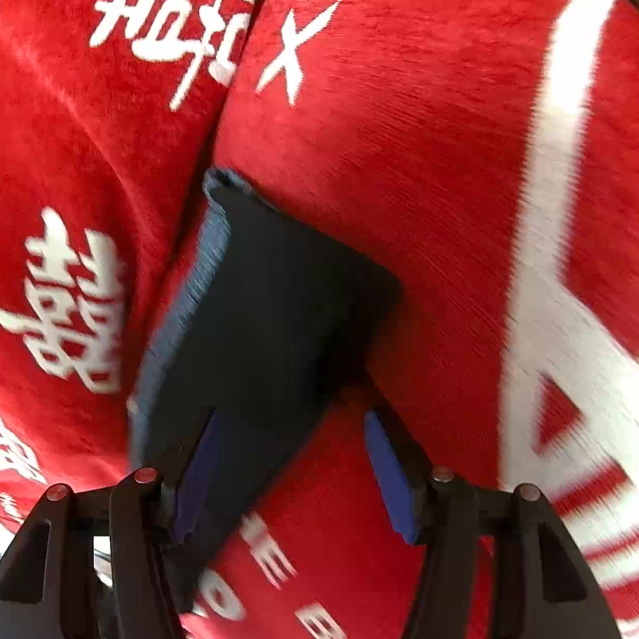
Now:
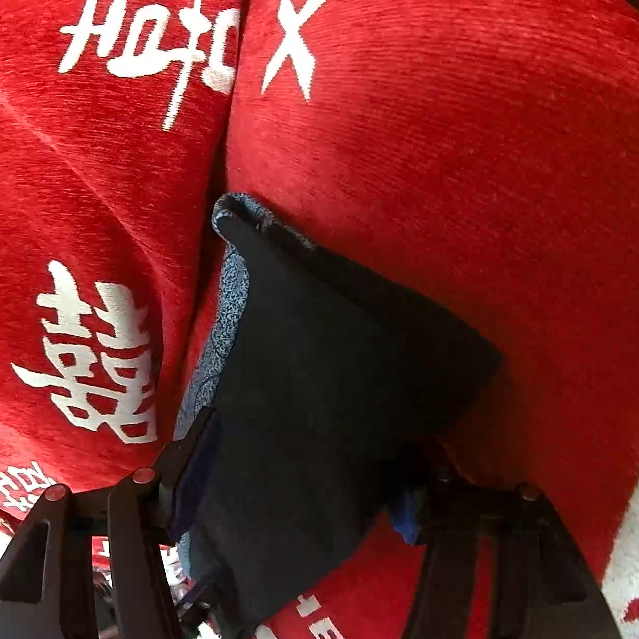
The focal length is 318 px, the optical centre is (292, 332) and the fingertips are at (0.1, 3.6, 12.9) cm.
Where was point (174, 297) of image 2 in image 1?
[154, 251]
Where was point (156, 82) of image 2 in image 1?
[170, 67]
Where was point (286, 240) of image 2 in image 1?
[256, 206]
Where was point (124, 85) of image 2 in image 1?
[143, 65]
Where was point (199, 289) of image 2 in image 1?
[176, 246]
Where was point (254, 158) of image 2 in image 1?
[239, 141]
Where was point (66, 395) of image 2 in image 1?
[40, 338]
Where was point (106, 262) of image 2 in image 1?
[98, 215]
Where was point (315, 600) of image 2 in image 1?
[258, 518]
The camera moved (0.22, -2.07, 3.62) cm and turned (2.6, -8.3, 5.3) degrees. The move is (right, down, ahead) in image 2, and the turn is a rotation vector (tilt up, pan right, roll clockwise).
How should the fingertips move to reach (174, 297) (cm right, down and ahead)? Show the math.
Match in image 1: (154, 251)
Lens distortion: too large to triangulate
Depth by eye ~ 21.6 cm
Right of the camera ~ -8.4 cm
Down from the camera ~ -2.5 cm
Offset = (right, down, depth) - fingertips = (-8.4, -2.5, 21.6) - (0.1, 3.6, 12.9) = (-8.5, -6.1, 8.7) cm
Between the fingers? no
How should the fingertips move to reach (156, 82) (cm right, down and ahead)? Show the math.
Match in image 1: (170, 67)
Lens distortion: too large to triangulate
Depth by eye ~ 12.3 cm
Right of the camera ~ -7.5 cm
Down from the camera ~ -13.9 cm
Offset = (right, down, depth) - fingertips = (-7.5, -13.9, 12.3) - (0.1, 3.6, 12.9) = (-7.6, -17.5, -0.6) cm
Between the fingers? no
